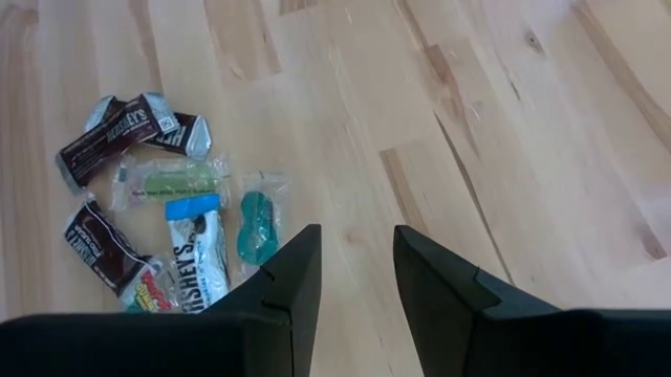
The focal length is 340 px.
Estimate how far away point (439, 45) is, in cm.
23.6
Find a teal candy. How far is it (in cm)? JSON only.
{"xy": [257, 236], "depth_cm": 19.9}
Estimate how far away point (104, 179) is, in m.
0.223
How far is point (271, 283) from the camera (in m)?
0.068
